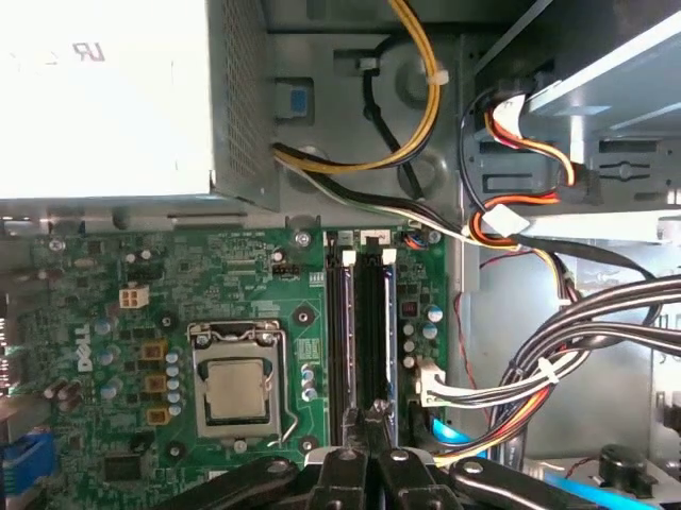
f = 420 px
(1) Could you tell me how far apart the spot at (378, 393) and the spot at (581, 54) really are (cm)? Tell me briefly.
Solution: Best guess: 18.1 centimetres.
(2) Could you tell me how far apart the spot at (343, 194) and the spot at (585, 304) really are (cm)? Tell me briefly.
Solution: Best guess: 12.6 centimetres.
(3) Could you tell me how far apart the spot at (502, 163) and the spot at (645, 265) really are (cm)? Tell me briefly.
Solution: Best guess: 11.3 centimetres.
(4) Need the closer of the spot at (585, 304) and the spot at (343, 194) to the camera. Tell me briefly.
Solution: The spot at (585, 304) sits closer.
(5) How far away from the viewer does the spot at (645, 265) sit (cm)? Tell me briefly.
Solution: That's 25.7 centimetres.
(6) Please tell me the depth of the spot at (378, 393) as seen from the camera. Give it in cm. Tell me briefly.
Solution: I'd estimate 23.3 centimetres.
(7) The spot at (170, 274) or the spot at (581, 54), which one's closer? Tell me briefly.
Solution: The spot at (581, 54) is nearer.
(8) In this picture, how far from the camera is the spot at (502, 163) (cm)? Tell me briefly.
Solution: The depth is 23.9 centimetres.
